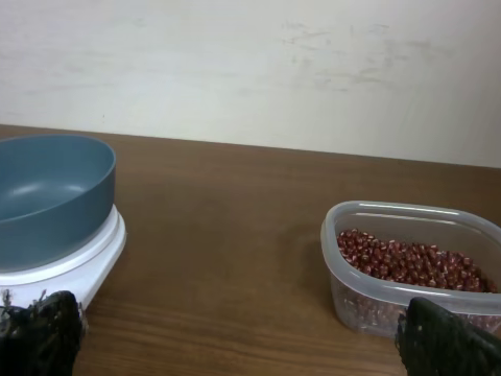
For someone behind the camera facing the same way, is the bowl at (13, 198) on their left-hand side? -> yes
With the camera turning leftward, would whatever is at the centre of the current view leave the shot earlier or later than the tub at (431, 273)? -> later
